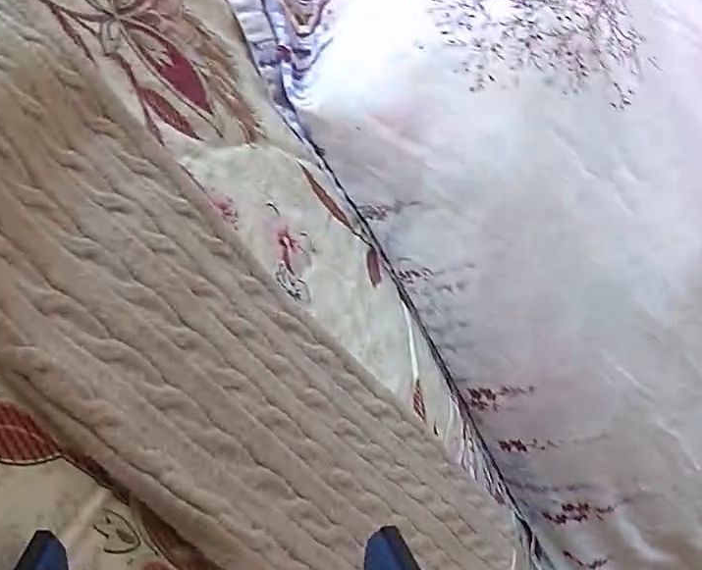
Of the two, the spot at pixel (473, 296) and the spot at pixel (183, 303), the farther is the spot at pixel (473, 296).
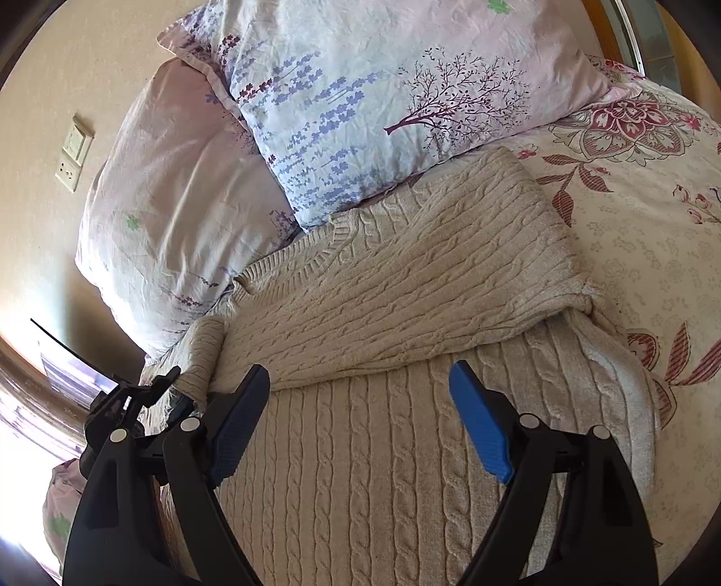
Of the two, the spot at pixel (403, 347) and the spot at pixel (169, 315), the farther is the spot at pixel (169, 315).
